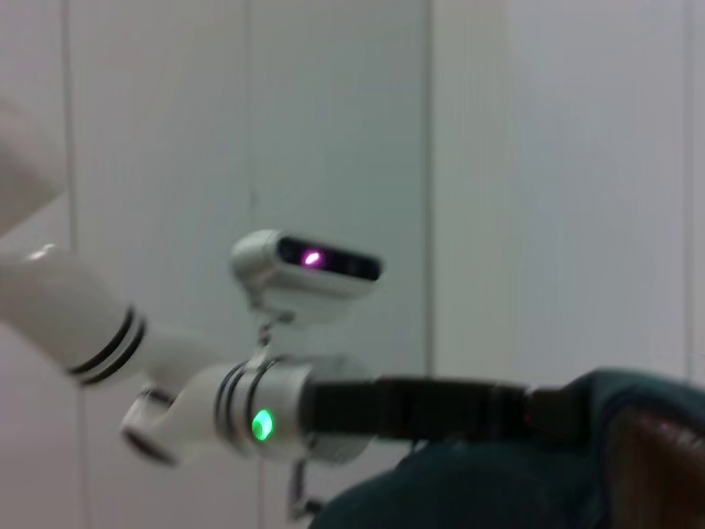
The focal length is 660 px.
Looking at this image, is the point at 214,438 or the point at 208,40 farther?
the point at 208,40

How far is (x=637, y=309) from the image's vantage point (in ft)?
2.147

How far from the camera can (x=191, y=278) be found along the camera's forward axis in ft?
3.950

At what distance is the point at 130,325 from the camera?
0.434 meters

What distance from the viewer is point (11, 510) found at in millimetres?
1224

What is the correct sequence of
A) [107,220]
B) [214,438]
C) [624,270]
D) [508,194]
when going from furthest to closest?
[107,220], [508,194], [624,270], [214,438]

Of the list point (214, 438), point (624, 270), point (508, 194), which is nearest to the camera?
point (214, 438)

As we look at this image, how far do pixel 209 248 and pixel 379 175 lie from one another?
0.333 m

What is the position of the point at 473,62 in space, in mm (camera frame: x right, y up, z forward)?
(168, 303, 996)

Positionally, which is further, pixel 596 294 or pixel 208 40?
pixel 208 40

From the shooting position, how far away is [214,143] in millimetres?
1173

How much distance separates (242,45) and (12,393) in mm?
739

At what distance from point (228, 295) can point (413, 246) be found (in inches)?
13.82

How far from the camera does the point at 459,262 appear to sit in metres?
1.083

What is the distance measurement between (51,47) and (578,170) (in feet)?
2.862

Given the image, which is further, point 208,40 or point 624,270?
point 208,40

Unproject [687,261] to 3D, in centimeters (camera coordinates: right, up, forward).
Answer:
(28.4, 0.4, 58.4)

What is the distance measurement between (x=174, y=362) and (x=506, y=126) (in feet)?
1.995

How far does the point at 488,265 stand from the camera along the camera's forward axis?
0.975m

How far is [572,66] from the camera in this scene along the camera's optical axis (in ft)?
2.426

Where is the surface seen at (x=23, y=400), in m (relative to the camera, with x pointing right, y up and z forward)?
(-0.601, -0.240, 1.205)

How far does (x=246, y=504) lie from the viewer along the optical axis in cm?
125.8

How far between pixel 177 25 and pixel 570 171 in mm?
728
